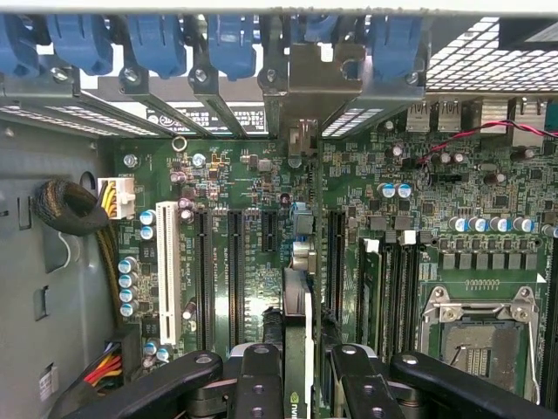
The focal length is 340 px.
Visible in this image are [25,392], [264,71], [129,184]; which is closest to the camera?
[264,71]

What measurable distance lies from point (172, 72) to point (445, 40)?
8.3cm

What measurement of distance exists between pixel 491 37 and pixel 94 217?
0.577ft

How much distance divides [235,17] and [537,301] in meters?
0.25

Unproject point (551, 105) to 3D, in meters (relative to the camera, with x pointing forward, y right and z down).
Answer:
(0.195, 0.157, -0.062)

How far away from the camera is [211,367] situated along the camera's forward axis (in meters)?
0.10

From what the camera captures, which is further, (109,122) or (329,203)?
(329,203)

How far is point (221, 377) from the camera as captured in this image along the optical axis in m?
0.10

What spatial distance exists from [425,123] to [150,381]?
0.18 meters

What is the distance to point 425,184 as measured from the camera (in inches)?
8.30

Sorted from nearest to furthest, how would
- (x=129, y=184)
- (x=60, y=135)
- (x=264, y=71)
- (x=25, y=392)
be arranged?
(x=264, y=71) < (x=25, y=392) < (x=60, y=135) < (x=129, y=184)

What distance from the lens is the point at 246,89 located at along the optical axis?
10.4 cm

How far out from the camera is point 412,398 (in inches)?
3.74

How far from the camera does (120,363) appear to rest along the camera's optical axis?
0.649 feet

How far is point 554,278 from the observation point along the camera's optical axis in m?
0.22

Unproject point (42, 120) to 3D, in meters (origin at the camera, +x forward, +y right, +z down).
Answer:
(0.139, -0.097, -0.038)

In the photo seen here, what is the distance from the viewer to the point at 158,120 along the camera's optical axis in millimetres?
154

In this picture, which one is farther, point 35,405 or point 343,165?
point 343,165

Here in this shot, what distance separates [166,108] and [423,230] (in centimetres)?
16.6

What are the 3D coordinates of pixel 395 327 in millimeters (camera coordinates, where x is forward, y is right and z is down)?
(218, 75, 73)

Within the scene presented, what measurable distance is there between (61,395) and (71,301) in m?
0.04

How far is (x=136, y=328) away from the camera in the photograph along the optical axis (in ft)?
0.70

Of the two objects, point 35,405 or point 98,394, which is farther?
point 98,394
